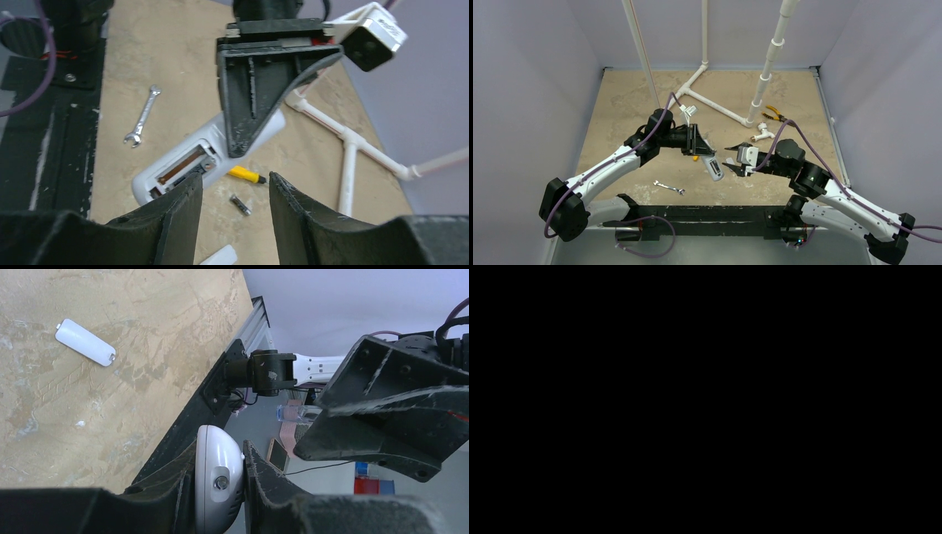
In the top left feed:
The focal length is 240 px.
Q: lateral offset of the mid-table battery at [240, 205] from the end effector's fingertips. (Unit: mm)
4 right
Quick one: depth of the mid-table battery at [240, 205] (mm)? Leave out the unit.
405
